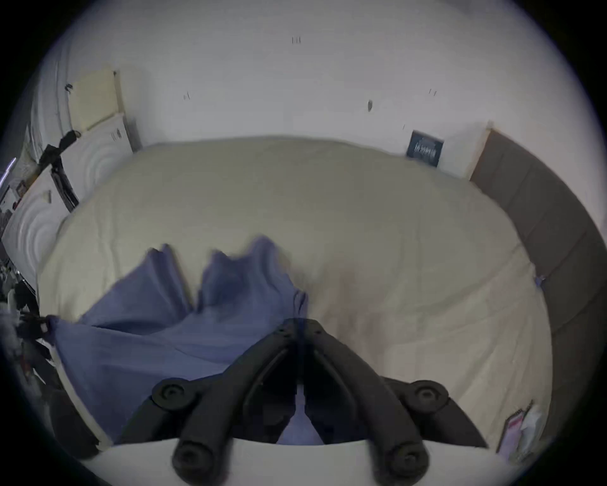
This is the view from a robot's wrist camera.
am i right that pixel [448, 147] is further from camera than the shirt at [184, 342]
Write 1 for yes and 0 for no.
1

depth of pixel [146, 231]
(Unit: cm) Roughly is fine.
29 cm.

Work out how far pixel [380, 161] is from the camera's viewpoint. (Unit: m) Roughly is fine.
0.56 m.

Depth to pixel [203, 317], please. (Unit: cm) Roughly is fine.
19 cm.

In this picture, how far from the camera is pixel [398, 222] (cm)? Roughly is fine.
33 cm.

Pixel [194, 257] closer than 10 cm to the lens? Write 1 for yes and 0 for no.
0

